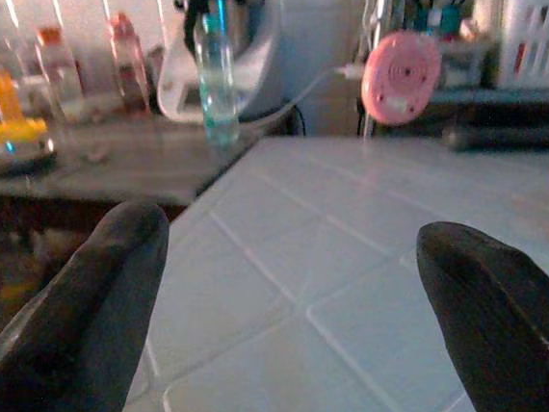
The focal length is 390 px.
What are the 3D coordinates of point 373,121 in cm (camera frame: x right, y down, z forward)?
(18.5, -15.9, 73.4)

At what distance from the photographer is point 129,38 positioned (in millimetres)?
986

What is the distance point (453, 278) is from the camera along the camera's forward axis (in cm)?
8.3

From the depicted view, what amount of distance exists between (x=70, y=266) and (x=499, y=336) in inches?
3.02

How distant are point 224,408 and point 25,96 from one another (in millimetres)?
1157

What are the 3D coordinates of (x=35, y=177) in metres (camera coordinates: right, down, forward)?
(-0.383, -0.046, 0.610)

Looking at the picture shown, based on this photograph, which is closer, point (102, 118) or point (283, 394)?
point (283, 394)

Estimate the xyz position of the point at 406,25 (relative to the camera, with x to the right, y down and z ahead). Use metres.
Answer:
(0.282, -0.387, 0.831)

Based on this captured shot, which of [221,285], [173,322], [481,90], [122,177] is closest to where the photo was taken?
[173,322]

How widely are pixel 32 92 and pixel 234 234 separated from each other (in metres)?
0.992

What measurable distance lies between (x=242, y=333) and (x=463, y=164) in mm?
448

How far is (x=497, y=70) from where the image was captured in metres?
0.656

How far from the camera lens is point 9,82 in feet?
3.093

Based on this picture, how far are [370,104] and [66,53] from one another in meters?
0.835

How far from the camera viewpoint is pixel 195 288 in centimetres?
30.8

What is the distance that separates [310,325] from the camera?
26.2 cm

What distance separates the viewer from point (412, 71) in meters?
0.642

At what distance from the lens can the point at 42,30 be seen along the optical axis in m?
0.971

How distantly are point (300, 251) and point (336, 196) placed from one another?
14.0cm

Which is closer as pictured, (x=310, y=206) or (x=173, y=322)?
(x=173, y=322)

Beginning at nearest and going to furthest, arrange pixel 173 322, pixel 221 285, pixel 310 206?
pixel 173 322
pixel 221 285
pixel 310 206

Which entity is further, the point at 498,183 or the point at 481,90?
the point at 481,90

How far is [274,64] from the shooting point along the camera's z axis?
88.4cm
